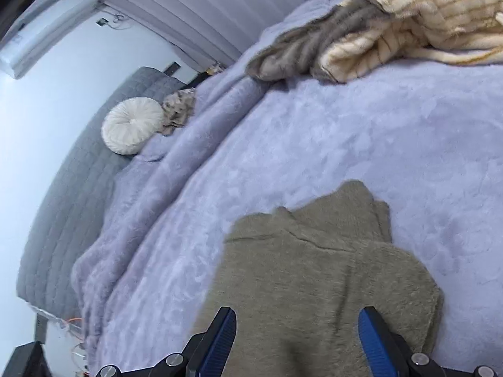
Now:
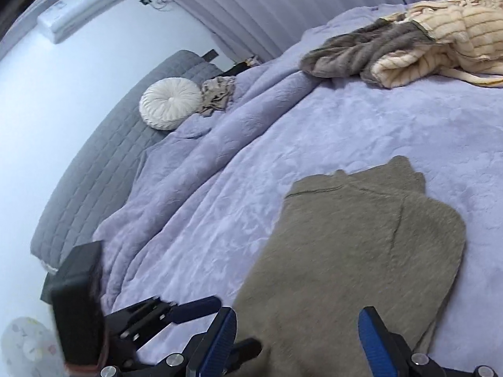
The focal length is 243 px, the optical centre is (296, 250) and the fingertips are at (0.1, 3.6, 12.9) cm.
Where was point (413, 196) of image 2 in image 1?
[364, 250]
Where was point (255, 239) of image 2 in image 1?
[204, 289]
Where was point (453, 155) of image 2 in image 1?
[429, 169]
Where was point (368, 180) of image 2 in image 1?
[312, 219]
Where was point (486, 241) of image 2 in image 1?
[479, 302]
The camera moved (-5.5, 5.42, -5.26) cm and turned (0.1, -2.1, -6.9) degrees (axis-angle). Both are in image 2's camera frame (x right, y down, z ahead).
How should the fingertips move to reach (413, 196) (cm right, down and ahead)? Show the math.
In image 1: (364, 250)
Lens distortion: too large to triangulate
Depth ≈ 20.1 cm
Right of the camera ≈ 10.7 cm
Down from the camera ≈ -4.9 cm
From the fingertips = (right, down, depth) - fingertips = (10.7, -4.9, 20.1) - (0.1, 3.6, 12.9) = (10.6, -8.5, 7.2) cm
Between the fingers? no
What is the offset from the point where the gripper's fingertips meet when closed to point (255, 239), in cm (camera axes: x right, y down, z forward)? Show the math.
In image 1: (204, 289)
Lens distortion: too large to triangulate
Depth ≈ 35.5 cm
Right of the camera = (x - centre x) × depth / focal length = (255 - 296) × 35.5 / 243 = -6.0 cm
Down from the camera = (y - centre y) × depth / focal length = (239 - 250) × 35.5 / 243 = -1.6 cm
From the fingertips = (right, down, depth) - fingertips = (-6.0, -1.6, 35.5) - (0.1, 3.6, 12.9) = (-6.1, -5.2, 22.6) cm
Between the fingers? no
